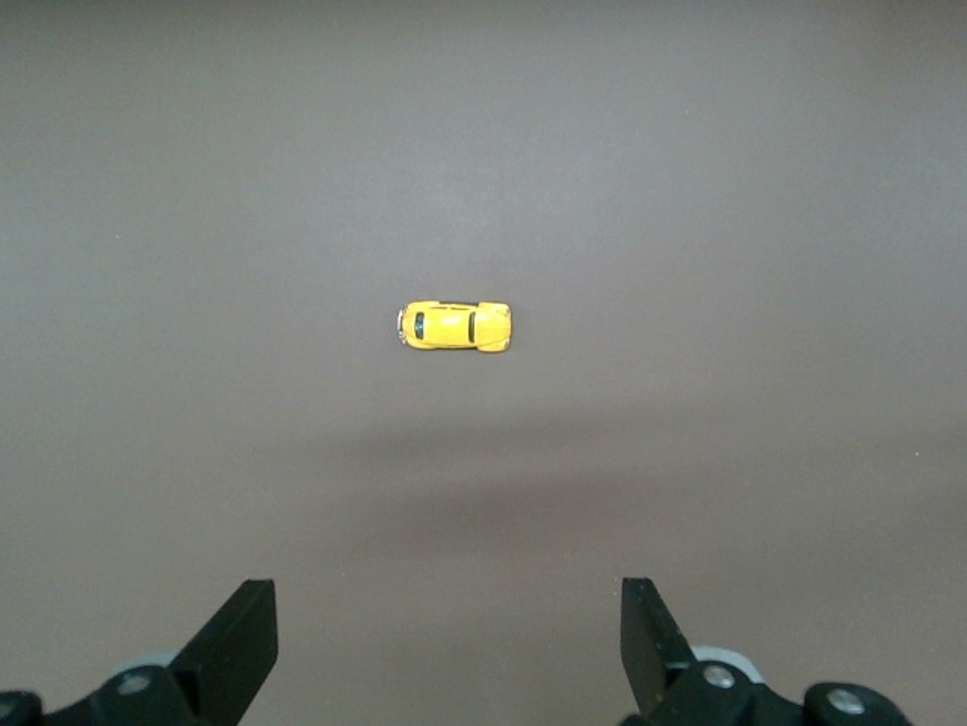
### The gripper tips — how far from the yellow beetle car, in cm? Reply in plain English.
It's 41.1 cm.

